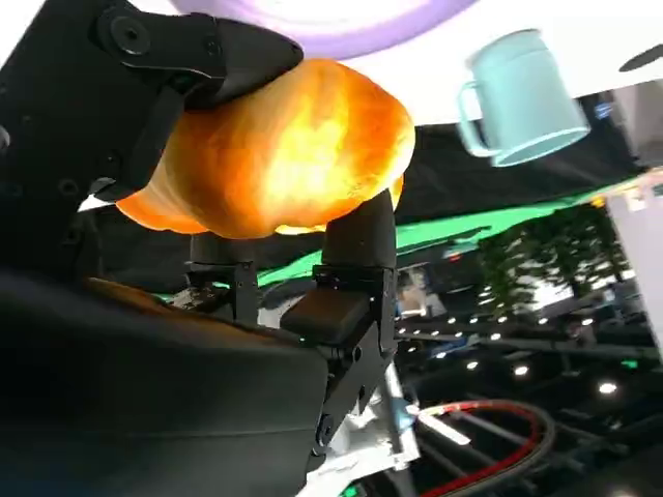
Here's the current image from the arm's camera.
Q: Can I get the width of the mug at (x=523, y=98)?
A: Probably around 9.3 cm.
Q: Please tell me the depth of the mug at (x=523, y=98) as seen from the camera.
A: Somewhere near 33.1 cm.
